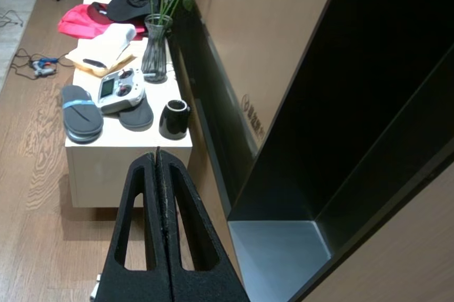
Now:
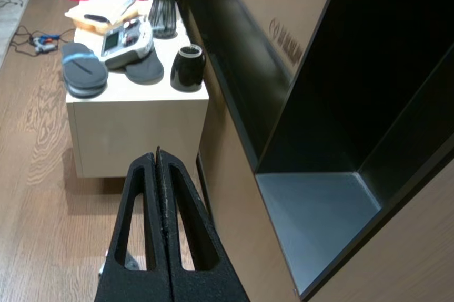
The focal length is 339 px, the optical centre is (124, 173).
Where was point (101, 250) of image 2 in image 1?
[93, 274]
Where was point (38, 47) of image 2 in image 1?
[37, 70]
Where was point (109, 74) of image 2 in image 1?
[104, 119]
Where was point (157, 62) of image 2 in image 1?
[148, 109]
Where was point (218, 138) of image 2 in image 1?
[200, 177]
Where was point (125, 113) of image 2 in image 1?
[117, 157]
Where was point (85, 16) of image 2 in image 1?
[84, 60]
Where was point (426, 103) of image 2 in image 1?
[369, 171]
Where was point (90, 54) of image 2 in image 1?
[88, 100]
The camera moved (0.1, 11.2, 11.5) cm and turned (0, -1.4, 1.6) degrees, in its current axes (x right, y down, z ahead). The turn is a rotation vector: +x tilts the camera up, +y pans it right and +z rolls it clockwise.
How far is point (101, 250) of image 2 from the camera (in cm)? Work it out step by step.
Same point in image 1: (93, 274)
Lens distortion: small
Corrected for the turn = (93, 274) rotated by (0, 1.4, -1.6) degrees = (104, 275)
Disparity in y = 275 - 250 = 25 px
Pixels from centre = 275 - 173 = 102 px
Depth = (focal length * move down - pixels from centre * move ahead) / disparity = (339 * 11.2 - 102 * 11.5) / 25 = (3796.8 - 1173) / 25 = 2623.8 / 25 = 105.0 cm
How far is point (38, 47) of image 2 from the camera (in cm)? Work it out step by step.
Same point in image 1: (37, 70)
Lens distortion: small
Corrected for the turn = (37, 70) rotated by (0, 1.4, -1.6) degrees = (43, 73)
Disparity in y = 73 - 47 = 26 px
Pixels from centre = 73 - 173 = -100 px
Depth = (focal length * move down - pixels from centre * move ahead) / disparity = (339 * 11.2 - (-100) * 11.5) / 26 = (3796.8 - (-1150)) / 26 = 4946.8 / 26 = 190.3 cm
